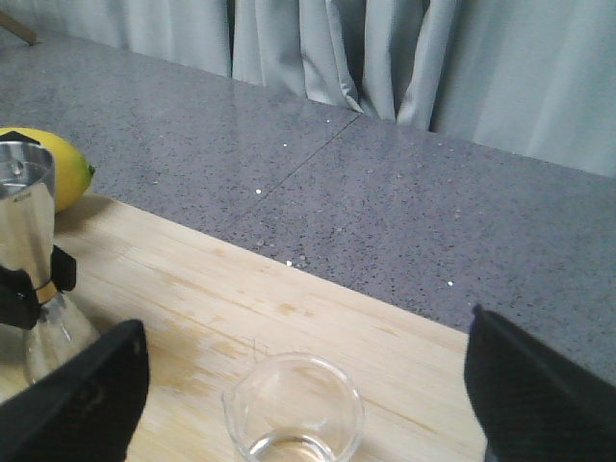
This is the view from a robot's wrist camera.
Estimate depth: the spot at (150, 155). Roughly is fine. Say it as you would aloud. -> forty-seven centimetres
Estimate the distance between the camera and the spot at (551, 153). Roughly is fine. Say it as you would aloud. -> fifty-two centimetres
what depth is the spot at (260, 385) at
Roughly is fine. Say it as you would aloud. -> twenty-four centimetres
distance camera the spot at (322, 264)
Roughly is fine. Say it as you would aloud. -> thirty-five centimetres
